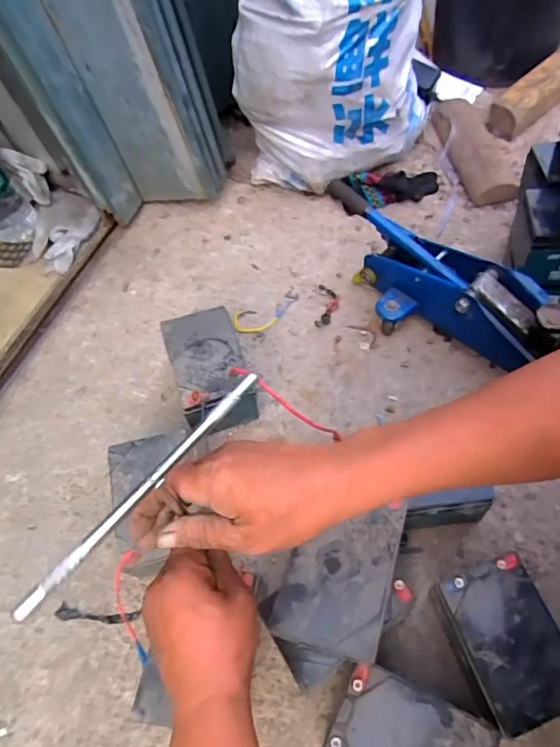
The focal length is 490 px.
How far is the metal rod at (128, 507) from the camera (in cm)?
28.8
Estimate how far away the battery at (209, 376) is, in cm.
70.9
